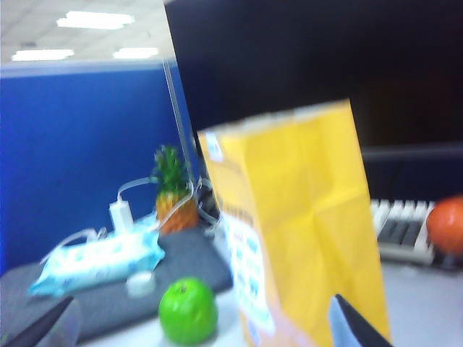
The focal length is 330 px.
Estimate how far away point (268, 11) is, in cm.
58.4
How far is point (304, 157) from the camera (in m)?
0.246
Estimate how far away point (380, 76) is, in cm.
50.6
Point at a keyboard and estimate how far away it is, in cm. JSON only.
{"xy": [399, 220], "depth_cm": 57.5}
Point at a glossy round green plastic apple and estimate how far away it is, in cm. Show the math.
Location: (189, 314)
Edges: (159, 317), (215, 305)
Apparent size = √((215 - 159)² + (317 - 305)²) = 57 px
Real size ≈ 7.5 cm
Distance = focal length · real size / apparent size = 330 · 7.5 / 57 = 43.4 cm
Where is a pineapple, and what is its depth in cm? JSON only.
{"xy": [169, 170], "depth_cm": 78.7}
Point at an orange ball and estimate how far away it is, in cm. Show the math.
Location: (444, 223)
Edges: (444, 199), (444, 251)
Apparent size = 251 - 199 = 52 px
Real size ≈ 7.6 cm
Distance = focal length · real size / apparent size = 330 · 7.6 / 52 = 48.2 cm
